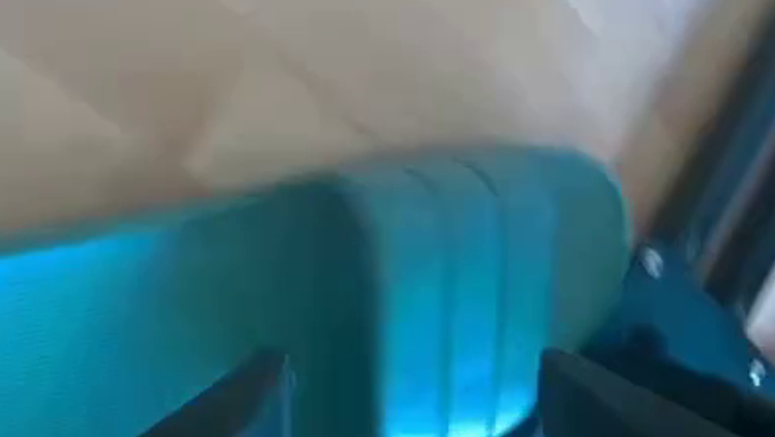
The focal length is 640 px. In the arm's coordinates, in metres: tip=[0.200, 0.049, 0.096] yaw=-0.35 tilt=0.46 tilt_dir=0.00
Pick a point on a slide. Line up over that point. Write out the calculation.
Slide: at (329, 339)
Going straight down, the gripper lands at: (271, 266)
Error right in the picture ≈ 0.013 m
Error up in the picture ≈ -0.021 m
Picture right, in the arm's axes = (cos(yaw), sin(yaw)) = (cos(-0.35), sin(-0.35)) = (0.939, -0.343)
Picture up, in the arm's axes = (-sin(yaw), cos(yaw)) = (0.343, 0.939)
Move = error right · picture right + error up · picture up = 0.013 · (0.939, -0.343) + (-0.021) · (0.343, 0.939) = (0.005, -0.024) m
Target = tip + move = (0.200, 0.049) + (0.005, -0.024) = (0.205, 0.025) m
Length of the move = √(0.005² + (-0.024)²) = 0.025 m
Lined up to begin with (within 0.02 m)? 0.025 ≥ 0.02, so no
